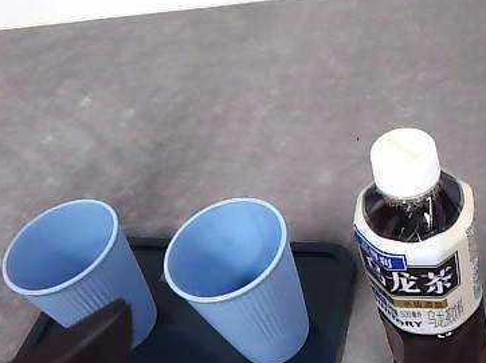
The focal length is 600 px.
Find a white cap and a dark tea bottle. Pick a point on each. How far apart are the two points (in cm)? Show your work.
White cap: pixel (404, 160), depth: about 26.9 cm
Dark tea bottle: pixel (416, 210), depth: about 28.0 cm
Gap across the image: about 2.5 cm
Depth gap = 28.0 - 26.9 = 1.1 cm
Total distance = sqrt(gap across the image^2 + depth gap^2) = sqrt(2.5^2 + 1.1^2) = 2.7 cm
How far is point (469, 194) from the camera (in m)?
0.296
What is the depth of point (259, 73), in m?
0.710
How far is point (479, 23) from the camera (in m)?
0.677
